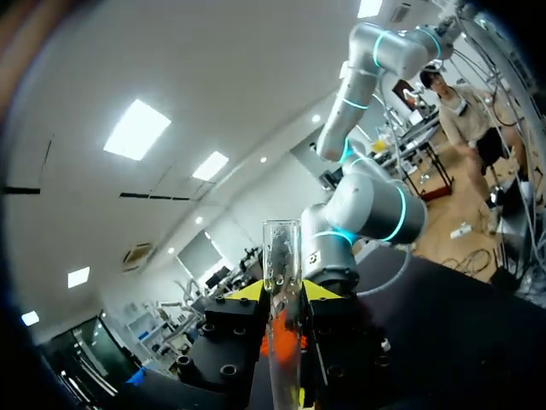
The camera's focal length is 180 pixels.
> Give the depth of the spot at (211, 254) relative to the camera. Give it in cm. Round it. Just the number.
527
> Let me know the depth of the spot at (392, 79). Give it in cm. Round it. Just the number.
400
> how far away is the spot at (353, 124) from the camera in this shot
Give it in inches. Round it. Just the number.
19
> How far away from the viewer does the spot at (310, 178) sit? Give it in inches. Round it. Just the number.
208
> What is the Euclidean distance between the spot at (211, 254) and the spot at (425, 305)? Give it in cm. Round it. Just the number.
572
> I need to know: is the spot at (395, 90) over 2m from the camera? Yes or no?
Yes.
